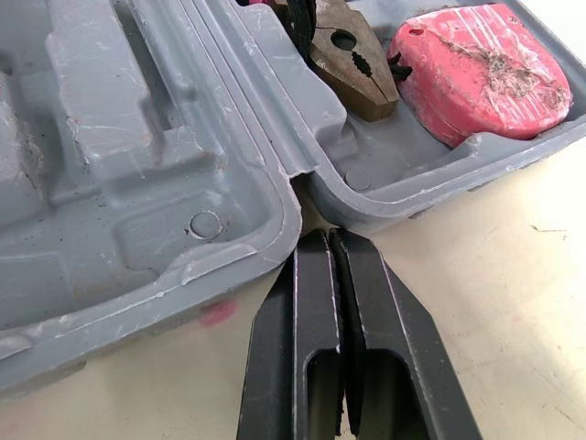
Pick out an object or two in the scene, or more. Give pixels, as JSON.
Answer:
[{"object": "hinge", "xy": [327, 240]}]

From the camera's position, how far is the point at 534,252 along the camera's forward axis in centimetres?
12.2

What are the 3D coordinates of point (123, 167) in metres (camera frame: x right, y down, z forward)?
(-0.042, -0.013, 0.089)

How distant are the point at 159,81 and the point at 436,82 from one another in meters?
0.087

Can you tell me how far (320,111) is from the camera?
10.3 cm

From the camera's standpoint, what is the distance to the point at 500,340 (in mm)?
107

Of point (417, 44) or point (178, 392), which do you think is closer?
point (178, 392)

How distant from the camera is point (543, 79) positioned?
12.1 cm

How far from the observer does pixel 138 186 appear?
9.5 cm

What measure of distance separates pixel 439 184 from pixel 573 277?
0.065 meters

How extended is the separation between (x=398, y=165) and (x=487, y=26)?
65 mm

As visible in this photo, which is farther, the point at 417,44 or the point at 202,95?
the point at 417,44

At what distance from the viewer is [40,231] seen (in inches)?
3.49

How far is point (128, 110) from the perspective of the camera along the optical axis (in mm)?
92

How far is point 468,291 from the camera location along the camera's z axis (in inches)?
4.40

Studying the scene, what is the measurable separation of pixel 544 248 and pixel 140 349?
0.431ft

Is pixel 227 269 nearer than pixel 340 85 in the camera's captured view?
Yes

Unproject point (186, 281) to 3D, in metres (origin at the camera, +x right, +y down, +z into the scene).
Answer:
(-0.021, 0.012, 0.070)
